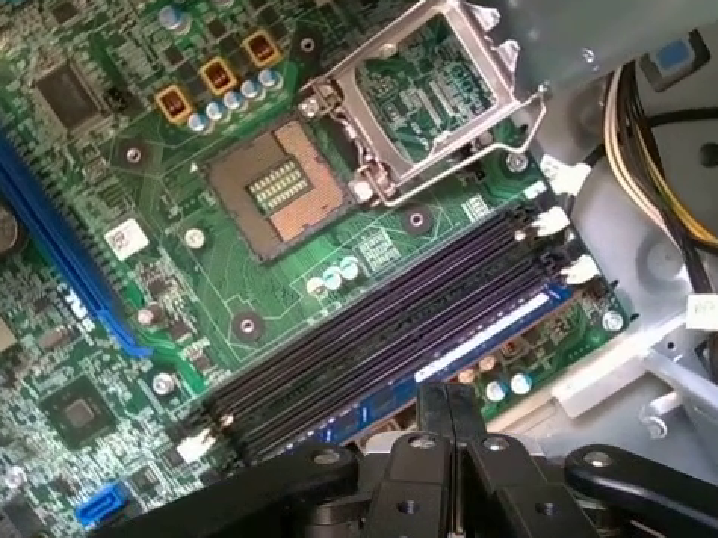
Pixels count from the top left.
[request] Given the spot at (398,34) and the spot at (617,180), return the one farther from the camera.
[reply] The spot at (617,180)
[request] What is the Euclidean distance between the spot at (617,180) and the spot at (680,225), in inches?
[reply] 1.1 in
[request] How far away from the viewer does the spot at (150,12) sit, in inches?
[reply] 8.4 in
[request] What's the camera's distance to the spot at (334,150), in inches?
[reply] 8.6 in
